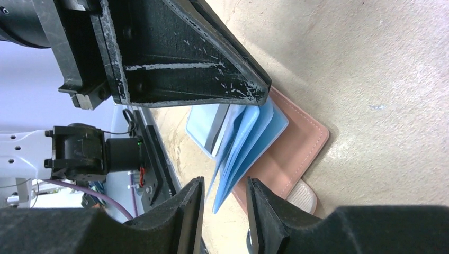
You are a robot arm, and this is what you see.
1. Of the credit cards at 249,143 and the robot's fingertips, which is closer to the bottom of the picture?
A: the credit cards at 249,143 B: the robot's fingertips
B
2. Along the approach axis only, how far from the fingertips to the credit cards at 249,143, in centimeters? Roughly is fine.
3 cm
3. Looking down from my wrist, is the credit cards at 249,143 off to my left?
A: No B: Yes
A
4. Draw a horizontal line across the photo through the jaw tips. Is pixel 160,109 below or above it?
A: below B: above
B
